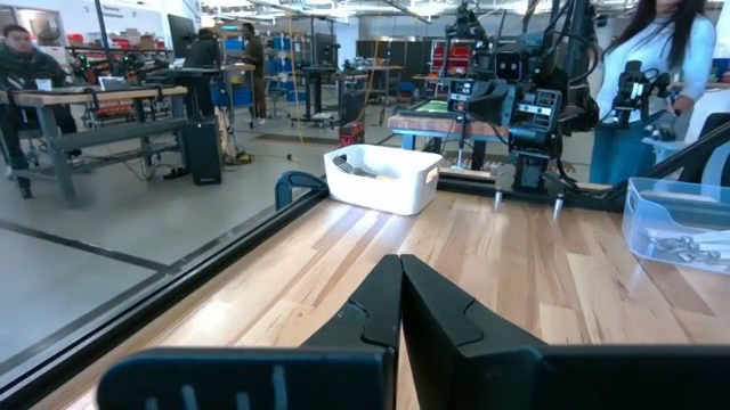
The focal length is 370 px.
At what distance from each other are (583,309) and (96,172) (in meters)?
4.64

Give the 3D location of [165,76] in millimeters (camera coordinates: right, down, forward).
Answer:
(-1950, -1275, 3549)

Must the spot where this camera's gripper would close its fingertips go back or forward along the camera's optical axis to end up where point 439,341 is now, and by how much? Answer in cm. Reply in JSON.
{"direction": "back", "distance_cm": 4.3}

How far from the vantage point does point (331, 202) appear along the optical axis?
2.278 ft

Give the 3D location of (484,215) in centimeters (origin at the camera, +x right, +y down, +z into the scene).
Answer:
(20.3, 1.3, 64.4)

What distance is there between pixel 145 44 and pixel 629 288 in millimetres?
5067

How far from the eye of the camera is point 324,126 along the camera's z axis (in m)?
5.17

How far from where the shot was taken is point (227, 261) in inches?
18.55

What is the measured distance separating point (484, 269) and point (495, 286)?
3.9cm

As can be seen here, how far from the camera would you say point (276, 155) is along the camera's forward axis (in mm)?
4587

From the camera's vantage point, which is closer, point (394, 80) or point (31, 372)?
point (31, 372)

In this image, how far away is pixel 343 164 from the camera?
0.74 metres

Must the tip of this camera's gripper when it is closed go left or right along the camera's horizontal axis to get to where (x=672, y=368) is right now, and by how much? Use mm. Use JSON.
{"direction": "right", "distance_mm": 19}

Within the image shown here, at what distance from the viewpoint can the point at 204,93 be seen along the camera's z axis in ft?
12.35

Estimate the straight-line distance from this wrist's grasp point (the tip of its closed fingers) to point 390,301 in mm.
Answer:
37

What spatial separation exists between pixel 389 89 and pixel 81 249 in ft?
11.69

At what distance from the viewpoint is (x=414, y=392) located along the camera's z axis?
0.29m

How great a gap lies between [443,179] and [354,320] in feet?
2.41

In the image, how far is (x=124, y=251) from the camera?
2324 mm

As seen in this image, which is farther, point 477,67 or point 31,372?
point 477,67

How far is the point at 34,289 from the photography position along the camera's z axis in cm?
192.0

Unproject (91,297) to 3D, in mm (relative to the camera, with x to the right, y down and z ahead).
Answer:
(-1405, 457, 1865)

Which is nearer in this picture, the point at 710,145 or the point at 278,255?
the point at 278,255

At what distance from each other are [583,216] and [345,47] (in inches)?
185.52

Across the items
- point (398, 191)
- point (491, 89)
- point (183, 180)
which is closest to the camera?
point (491, 89)

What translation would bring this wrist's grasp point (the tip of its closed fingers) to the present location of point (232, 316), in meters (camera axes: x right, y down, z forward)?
(-0.150, 0.092, 0.271)

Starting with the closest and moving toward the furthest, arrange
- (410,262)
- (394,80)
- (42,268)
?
(410,262)
(42,268)
(394,80)
